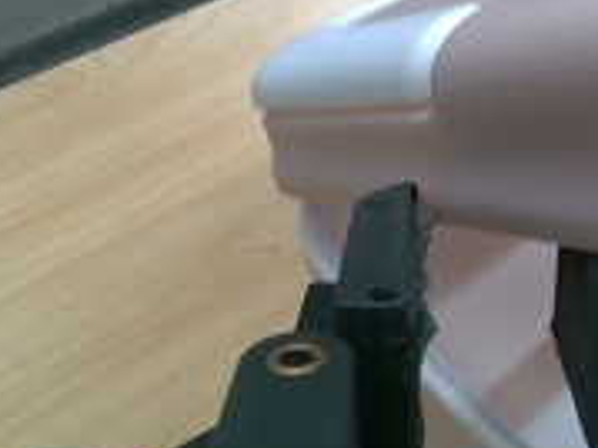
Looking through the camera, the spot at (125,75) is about 42.2 cm away.
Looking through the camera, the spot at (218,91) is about 40.5 cm away.
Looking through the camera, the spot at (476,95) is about 9.1 cm away.
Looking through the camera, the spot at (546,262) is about 30.6 cm away.
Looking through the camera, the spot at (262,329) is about 30.6 cm away.
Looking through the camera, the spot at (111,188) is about 36.7 cm away.
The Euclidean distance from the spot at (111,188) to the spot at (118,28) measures 117.6 cm.
